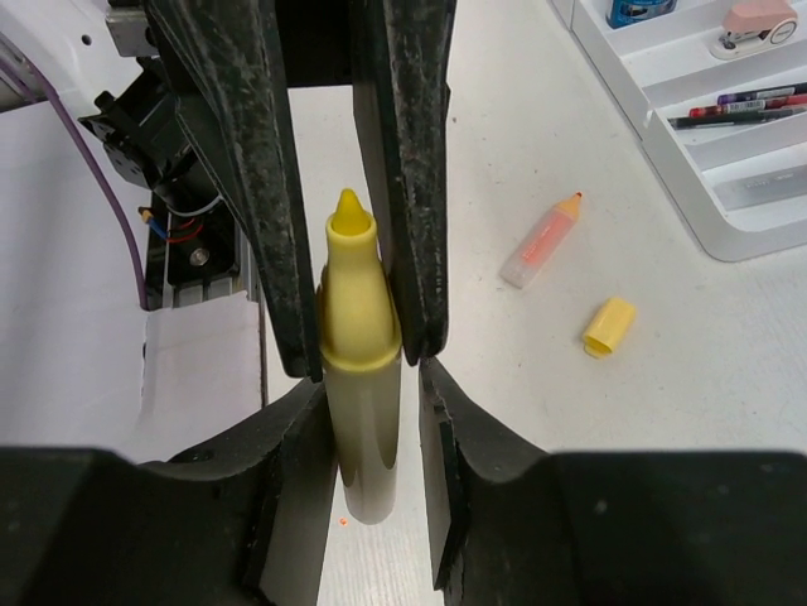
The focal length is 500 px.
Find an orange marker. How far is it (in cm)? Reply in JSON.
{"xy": [552, 226], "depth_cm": 40.8}
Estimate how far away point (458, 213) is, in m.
0.446
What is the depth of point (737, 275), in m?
0.374
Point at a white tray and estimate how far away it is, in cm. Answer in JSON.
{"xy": [660, 70], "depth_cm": 47.2}
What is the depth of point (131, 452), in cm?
40.2
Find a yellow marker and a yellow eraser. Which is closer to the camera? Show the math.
Yellow marker: pixel (359, 341), depth ≈ 7.9 cm
Yellow eraser: pixel (603, 335), depth ≈ 35.6 cm
Compare the depths: 7.9 < 35.6
Closer to the camera: yellow marker
